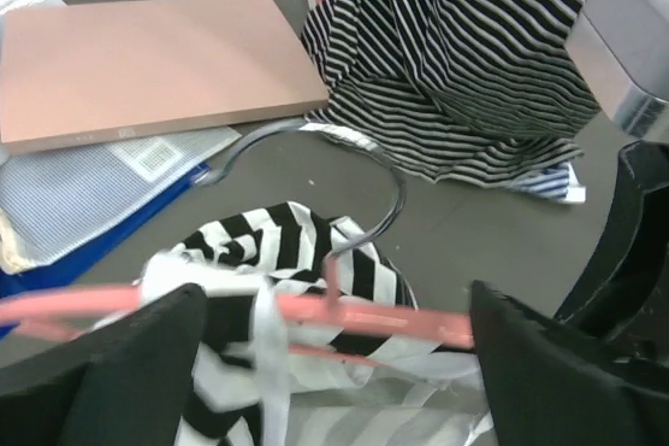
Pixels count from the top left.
### Where in the image do you see the brown board, and how far from the camera (in cm)?
(144, 64), 48.6cm

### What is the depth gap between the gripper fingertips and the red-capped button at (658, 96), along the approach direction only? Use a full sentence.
I'd need a view that shows the red-capped button, and this one doesn't.

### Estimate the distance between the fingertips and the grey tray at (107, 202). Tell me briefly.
The camera can't see the grey tray from here.

